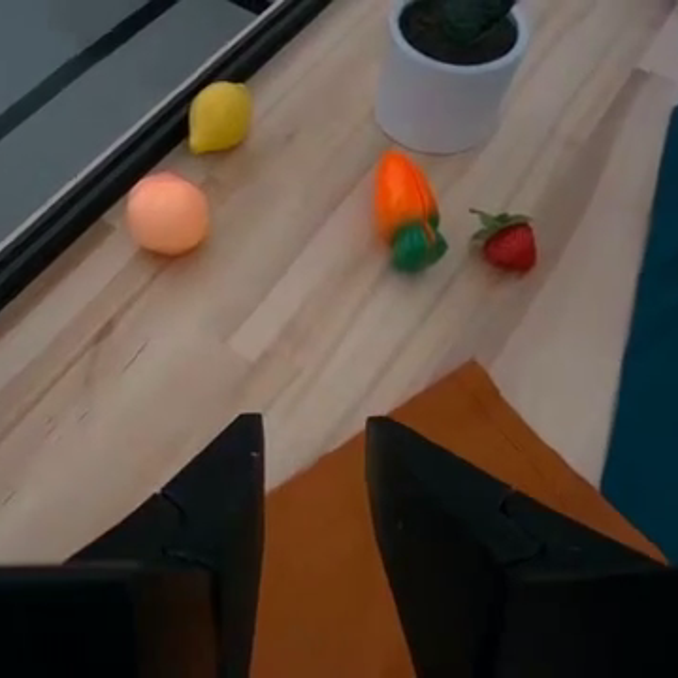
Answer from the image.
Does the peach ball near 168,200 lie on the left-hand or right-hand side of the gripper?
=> left
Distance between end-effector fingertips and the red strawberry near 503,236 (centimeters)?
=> 33 cm
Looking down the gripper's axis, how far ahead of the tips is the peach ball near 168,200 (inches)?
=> 12 in
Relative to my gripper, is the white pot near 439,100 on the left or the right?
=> right
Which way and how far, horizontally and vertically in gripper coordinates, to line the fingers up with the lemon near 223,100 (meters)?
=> 0.04 m left, 0.07 m up
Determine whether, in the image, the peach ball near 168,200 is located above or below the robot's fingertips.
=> above
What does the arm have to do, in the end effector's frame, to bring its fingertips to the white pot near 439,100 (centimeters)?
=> 11 cm right, 7 cm up, 35 cm forward
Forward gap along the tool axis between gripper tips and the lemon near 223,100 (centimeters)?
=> 37 cm
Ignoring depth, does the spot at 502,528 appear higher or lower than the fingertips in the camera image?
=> lower
